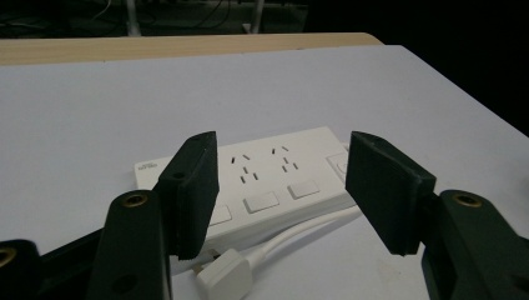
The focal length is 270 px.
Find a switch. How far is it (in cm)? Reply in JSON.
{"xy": [303, 189], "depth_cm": 24.9}
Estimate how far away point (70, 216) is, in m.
0.217
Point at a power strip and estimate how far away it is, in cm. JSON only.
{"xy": [281, 171], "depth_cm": 26.0}
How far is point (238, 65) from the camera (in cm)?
41.1
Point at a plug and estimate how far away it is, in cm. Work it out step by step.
Pixel: (225, 279)
Endpoints: (198, 277), (251, 273)
Span in the image = sqrt((251 - 198)^2 + (277 - 273)^2) = 53 px
Real span ≈ 3.8 cm
Depth = focal length * real span / span in the image = 270 * 3.8 / 53 = 19.4 cm
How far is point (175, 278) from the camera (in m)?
0.203
